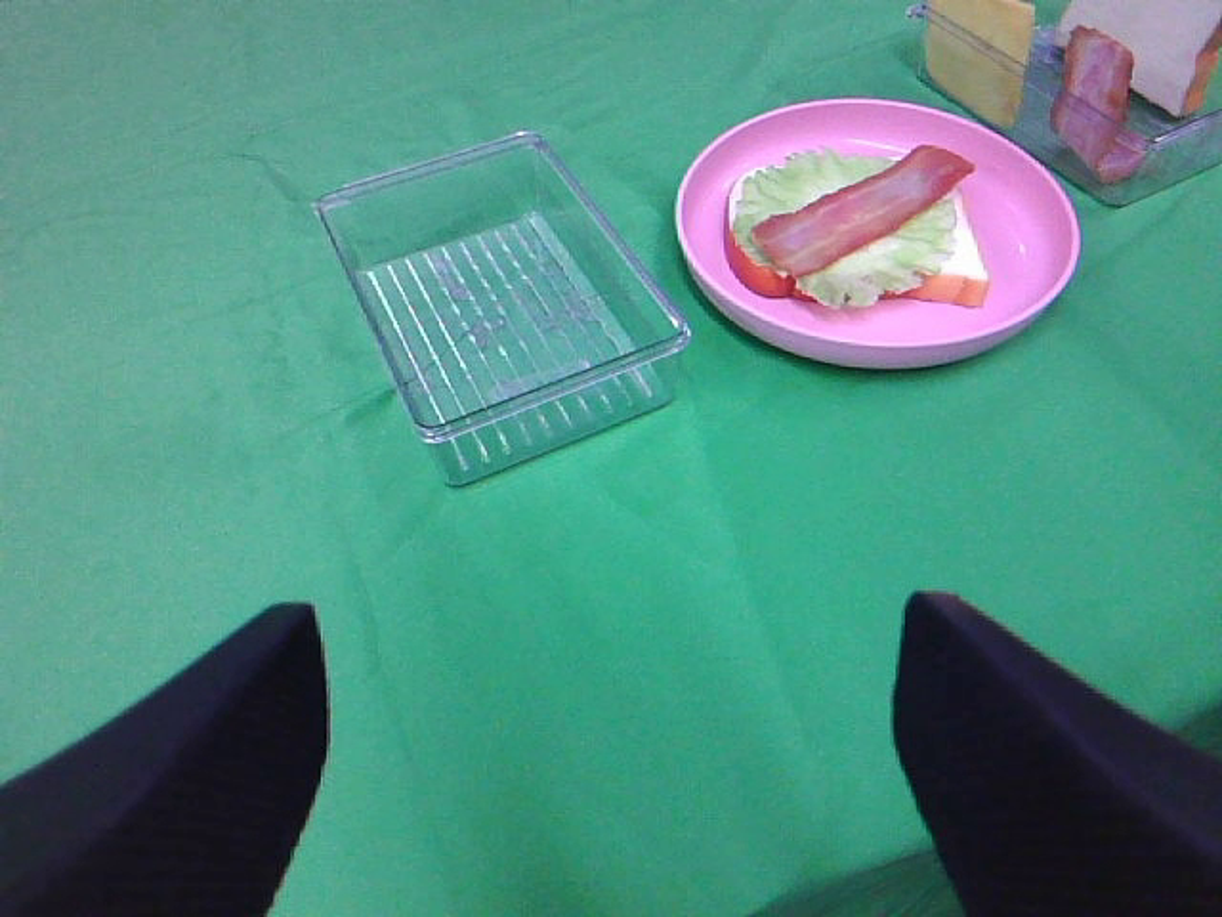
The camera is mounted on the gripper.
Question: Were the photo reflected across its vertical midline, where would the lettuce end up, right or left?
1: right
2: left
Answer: 2

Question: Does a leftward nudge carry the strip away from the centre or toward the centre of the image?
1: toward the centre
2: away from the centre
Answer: 1

